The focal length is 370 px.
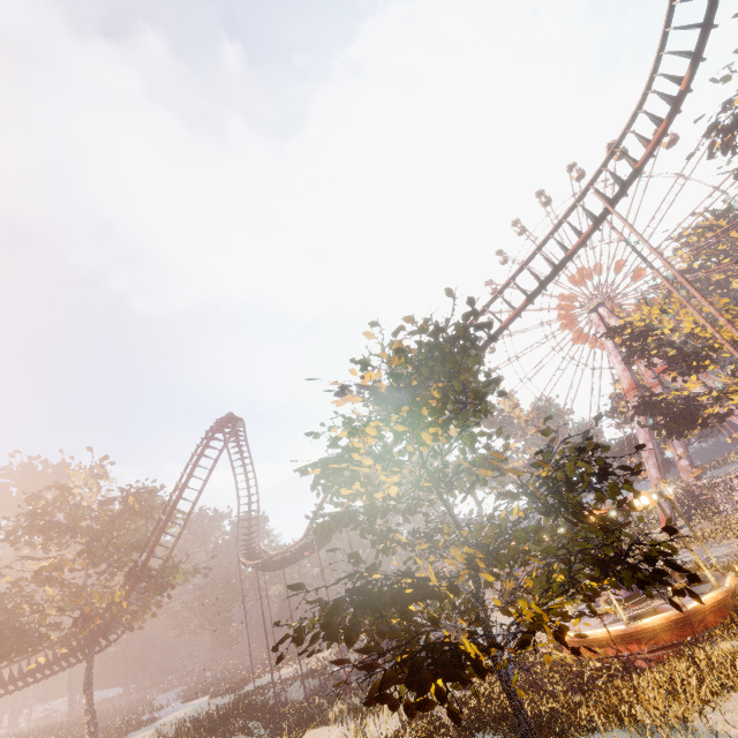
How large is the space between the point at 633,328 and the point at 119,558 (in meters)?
48.8

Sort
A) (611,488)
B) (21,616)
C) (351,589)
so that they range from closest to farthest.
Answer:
(351,589) → (611,488) → (21,616)

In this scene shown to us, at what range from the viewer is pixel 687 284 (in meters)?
14.0

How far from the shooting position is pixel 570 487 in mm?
5738

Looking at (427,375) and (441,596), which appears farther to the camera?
(427,375)

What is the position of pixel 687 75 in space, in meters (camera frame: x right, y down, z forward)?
(13.31, -12.25, 15.40)

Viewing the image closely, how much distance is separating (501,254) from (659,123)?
50542 millimetres

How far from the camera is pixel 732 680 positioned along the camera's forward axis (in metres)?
7.82

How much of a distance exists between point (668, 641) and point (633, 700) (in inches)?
267

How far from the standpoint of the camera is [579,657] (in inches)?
593

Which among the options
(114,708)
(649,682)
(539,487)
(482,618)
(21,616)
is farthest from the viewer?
(114,708)

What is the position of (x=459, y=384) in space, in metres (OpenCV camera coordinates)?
(1.38, 0.24, 5.63)

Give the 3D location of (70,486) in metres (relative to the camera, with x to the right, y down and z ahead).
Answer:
(-26.73, 10.50, 33.09)

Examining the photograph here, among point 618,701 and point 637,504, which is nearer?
point 618,701

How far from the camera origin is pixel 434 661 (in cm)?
345

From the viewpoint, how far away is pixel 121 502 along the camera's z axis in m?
31.8

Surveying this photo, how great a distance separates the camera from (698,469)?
42.2 meters

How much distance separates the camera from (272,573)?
252 ft

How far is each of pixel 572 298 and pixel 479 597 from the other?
59893 mm

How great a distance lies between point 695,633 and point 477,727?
27.1 ft

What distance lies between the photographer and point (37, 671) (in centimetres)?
2902

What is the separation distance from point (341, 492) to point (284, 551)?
24.2 m

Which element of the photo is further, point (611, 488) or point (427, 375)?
point (427, 375)
